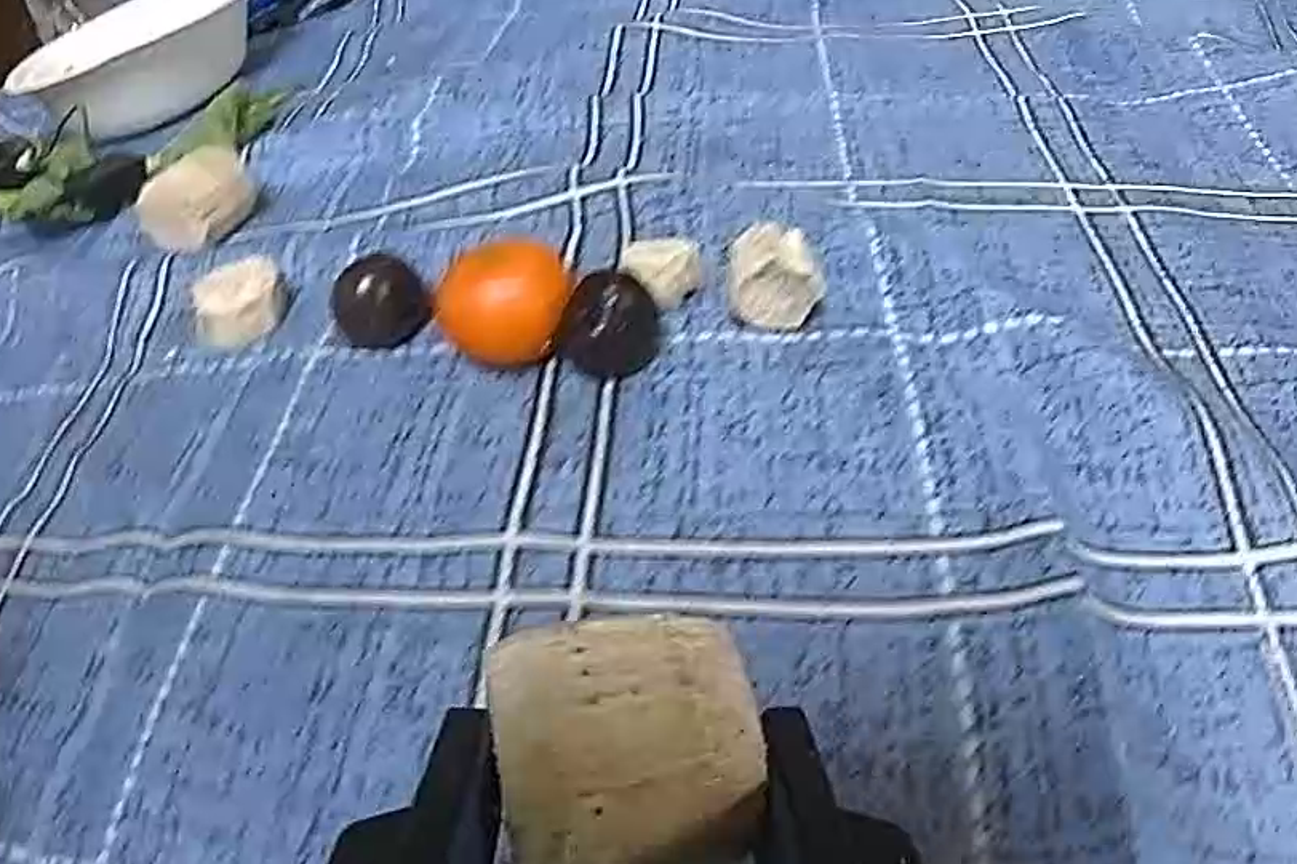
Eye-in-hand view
Q1. the orange, width
A: 2.8 inches B: 1.3 inches
A1. B

Q2. I'd like the distance from the camera to the blue checked cloth.
A: 7.0 inches B: 1.8 inches C: 3.6 inches
A2. A

Q3. Which of the white bowl and the orange is at the front, depth-wise?
A: the white bowl B: the orange
A3. B

